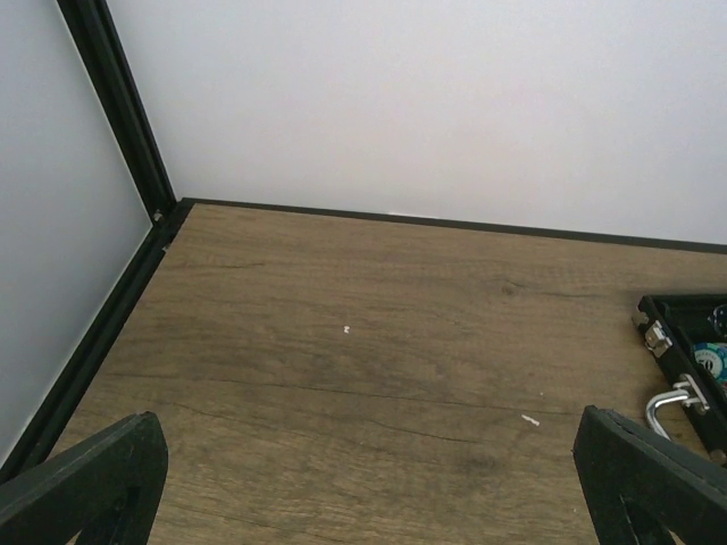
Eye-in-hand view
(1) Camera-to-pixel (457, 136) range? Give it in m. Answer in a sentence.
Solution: From where the picture was taken, pixel (457, 136) is about 0.486 m away.
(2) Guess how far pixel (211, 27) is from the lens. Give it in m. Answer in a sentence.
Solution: From where the picture was taken, pixel (211, 27) is about 0.429 m away.
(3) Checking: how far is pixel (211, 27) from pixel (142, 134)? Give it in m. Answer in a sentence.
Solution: The distance from pixel (211, 27) to pixel (142, 134) is 0.153 m.
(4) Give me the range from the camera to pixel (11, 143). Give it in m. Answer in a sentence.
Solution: Pixel (11, 143) sits 0.368 m from the camera.
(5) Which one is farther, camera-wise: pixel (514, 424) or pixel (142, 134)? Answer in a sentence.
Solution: Between pixel (514, 424) and pixel (142, 134), the greater distance from the camera belongs to pixel (142, 134).
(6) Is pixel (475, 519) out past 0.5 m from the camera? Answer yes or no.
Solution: no
